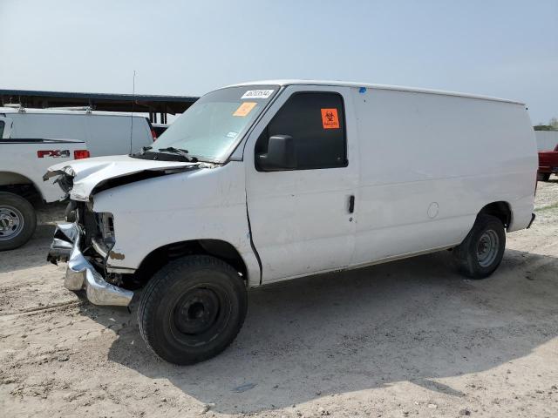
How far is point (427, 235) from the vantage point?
507cm

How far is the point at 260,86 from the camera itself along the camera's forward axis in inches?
165

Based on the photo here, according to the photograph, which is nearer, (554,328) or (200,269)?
(200,269)

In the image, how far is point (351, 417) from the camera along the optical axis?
3.06m

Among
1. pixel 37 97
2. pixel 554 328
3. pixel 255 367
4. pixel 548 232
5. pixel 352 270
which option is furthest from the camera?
pixel 37 97

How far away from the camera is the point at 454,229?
536 cm

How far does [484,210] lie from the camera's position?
5844 millimetres

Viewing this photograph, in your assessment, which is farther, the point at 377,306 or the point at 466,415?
the point at 377,306

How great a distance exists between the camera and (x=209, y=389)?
338cm

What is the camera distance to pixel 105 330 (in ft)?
14.1

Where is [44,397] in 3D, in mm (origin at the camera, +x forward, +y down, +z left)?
(3242, 1315, 1631)

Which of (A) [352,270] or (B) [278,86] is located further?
(A) [352,270]

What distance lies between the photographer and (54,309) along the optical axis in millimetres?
4723

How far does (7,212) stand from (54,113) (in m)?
3.03

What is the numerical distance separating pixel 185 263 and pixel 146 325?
1.75 ft

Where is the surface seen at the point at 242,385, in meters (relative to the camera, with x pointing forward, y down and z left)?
(3.46, 1.31, 0.27)

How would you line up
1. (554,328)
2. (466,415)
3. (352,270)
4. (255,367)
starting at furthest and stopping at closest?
(352,270)
(554,328)
(255,367)
(466,415)

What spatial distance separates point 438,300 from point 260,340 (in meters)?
2.21

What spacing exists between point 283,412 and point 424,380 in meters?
1.14

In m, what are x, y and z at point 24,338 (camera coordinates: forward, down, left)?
(4.10, 1.14, 2.24)

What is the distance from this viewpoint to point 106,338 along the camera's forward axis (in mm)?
4145

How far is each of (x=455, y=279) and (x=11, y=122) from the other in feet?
24.7

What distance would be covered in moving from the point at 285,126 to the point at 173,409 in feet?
7.67
